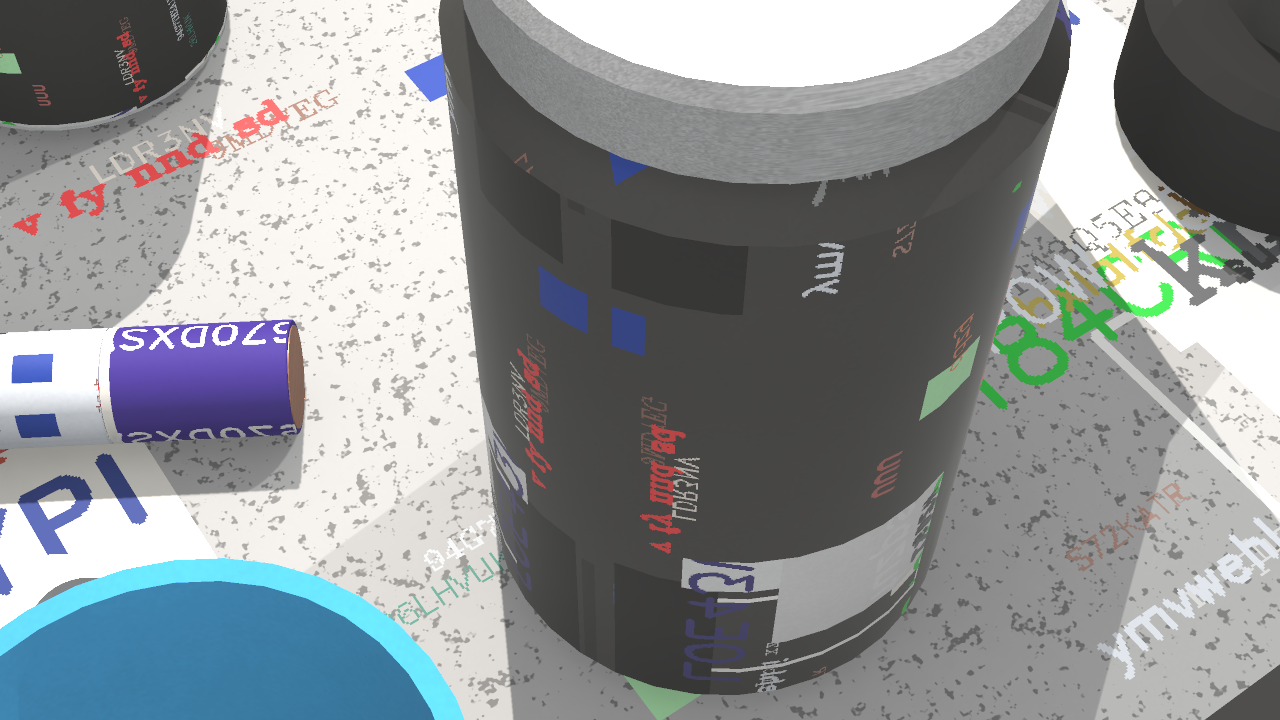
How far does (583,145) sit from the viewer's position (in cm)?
20.3

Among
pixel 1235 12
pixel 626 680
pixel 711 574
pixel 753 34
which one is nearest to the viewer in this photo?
pixel 753 34

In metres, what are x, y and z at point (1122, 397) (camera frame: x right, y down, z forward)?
(0.091, 0.007, 0.336)

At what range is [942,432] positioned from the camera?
0.25 m

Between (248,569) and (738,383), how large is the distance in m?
0.06

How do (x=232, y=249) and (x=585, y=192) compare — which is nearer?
(x=585, y=192)

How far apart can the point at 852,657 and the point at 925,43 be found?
134 millimetres

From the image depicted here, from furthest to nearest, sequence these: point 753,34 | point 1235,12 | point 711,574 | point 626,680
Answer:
point 1235,12 > point 626,680 > point 711,574 > point 753,34

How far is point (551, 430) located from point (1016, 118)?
0.258ft

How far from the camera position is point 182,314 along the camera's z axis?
34.6 cm

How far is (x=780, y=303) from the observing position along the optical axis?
209 millimetres

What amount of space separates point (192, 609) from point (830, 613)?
107 millimetres

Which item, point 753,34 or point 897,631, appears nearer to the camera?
point 753,34

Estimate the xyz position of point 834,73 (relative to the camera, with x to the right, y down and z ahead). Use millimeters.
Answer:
(21, -30, 188)

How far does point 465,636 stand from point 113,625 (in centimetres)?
10.5

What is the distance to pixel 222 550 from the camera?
0.32 metres

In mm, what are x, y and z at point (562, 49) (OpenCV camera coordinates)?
(-8, -33, 192)

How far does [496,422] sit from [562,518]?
0.02m

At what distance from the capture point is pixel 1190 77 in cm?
34.2

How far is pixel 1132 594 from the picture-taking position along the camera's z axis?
0.31m

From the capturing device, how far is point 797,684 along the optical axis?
11.83 inches

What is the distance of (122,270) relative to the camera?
35.2 cm
